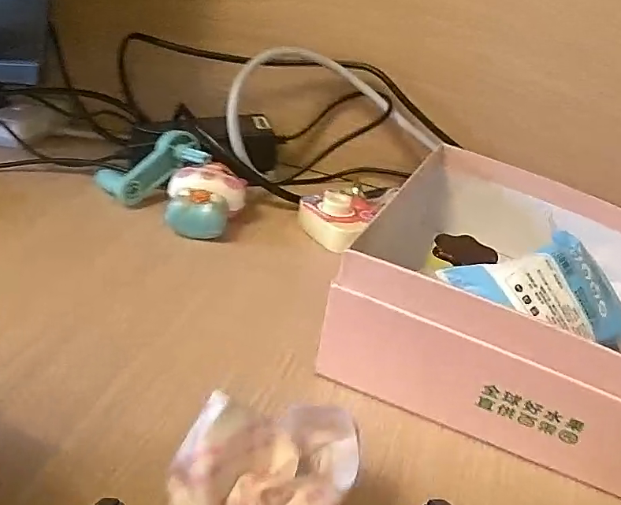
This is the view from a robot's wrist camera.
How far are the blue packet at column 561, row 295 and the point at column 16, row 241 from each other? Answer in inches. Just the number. 12.7
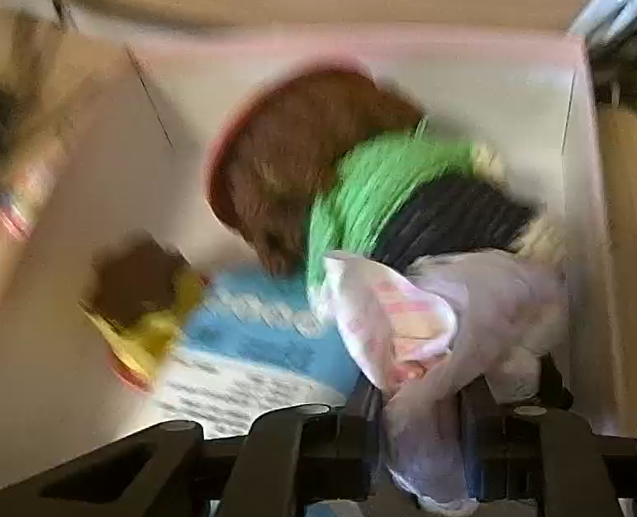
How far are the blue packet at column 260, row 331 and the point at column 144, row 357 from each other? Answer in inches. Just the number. 1.8
